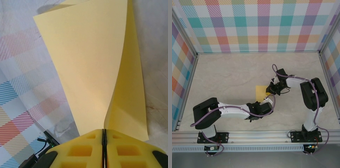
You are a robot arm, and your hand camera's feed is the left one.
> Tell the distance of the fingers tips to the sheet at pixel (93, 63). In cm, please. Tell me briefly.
5.0 centimeters in a straight line.
